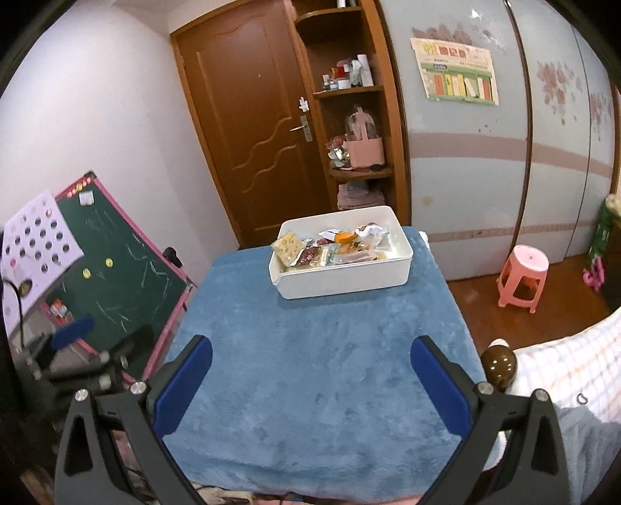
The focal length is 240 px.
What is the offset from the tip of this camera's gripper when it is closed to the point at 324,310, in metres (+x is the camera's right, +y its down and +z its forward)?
(0.028, 0.056, 0.380)

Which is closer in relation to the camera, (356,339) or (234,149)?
(356,339)

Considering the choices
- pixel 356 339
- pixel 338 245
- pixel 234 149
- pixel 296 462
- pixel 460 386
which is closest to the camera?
pixel 460 386

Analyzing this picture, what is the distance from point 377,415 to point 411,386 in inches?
2.90

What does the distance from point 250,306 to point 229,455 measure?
0.356 m

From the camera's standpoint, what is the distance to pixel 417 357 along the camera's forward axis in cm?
9.9

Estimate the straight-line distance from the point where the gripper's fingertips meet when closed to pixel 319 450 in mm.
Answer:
287

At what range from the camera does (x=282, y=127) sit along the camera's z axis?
4.695 ft

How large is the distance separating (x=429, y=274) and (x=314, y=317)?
291 mm

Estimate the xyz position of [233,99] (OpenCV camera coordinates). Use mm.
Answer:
(-543, -1181, 1299)

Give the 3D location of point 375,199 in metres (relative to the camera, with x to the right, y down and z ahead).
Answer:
(0.385, -0.402, 1.334)

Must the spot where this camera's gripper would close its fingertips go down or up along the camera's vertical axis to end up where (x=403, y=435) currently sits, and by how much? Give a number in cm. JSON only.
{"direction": "down", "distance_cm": 21.5}

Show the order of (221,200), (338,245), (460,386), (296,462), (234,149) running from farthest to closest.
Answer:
1. (221,200)
2. (234,149)
3. (338,245)
4. (296,462)
5. (460,386)

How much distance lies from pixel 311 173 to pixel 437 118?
3.362 ft

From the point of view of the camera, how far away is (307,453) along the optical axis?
0.283m

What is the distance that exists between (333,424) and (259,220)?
5.876ft

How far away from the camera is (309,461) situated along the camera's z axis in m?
0.271

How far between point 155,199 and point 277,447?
133.0cm

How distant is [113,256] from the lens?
645mm

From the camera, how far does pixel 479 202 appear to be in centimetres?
98.3

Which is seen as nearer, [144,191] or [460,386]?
[460,386]

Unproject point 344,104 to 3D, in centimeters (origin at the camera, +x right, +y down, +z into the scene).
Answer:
(21.5, -105.4, 126.0)

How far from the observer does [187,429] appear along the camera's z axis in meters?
0.330

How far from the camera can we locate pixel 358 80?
80.2cm

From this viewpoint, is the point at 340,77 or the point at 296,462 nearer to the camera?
the point at 296,462

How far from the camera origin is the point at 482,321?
3.474 feet

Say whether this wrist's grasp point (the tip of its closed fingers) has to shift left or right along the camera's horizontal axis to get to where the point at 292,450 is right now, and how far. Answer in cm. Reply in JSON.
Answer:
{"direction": "left", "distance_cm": 3.1}
